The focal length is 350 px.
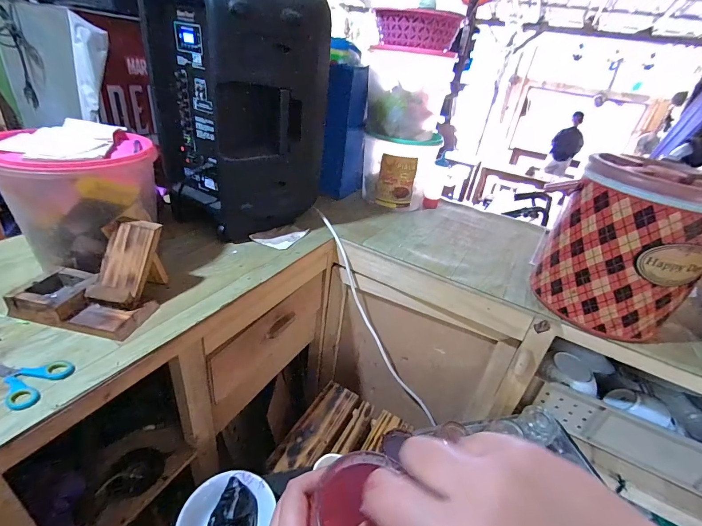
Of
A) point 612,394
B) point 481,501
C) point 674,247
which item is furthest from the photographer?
point 612,394

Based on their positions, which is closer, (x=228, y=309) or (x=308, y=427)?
(x=228, y=309)

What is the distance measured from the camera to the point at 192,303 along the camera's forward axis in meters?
0.67

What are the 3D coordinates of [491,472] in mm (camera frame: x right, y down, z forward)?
(57, 84, 140)

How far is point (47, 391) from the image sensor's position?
472 millimetres

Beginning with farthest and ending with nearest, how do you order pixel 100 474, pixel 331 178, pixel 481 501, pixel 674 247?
pixel 331 178 > pixel 100 474 > pixel 674 247 > pixel 481 501

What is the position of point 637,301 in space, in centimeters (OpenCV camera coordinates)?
(54.3, 7.4, 65.9)

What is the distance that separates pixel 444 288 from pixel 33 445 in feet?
2.52

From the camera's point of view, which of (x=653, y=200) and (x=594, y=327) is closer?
(x=653, y=200)

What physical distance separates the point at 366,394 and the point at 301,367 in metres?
0.23

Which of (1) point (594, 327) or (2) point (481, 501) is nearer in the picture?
(2) point (481, 501)

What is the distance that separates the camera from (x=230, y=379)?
76.2 centimetres

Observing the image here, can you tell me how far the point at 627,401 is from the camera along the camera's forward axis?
34.11 inches

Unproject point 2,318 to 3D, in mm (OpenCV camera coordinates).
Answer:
(-579, 92, 578)

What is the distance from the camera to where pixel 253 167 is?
0.81 meters

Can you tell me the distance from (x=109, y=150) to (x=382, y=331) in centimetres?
77.6

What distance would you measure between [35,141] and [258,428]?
33.07 inches

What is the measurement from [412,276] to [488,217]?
1.740 ft

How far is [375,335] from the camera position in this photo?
0.98 meters

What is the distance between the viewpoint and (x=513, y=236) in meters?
1.10

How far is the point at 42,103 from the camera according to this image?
1.06 m

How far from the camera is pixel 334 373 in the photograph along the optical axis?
3.851 ft

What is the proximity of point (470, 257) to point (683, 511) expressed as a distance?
0.73m
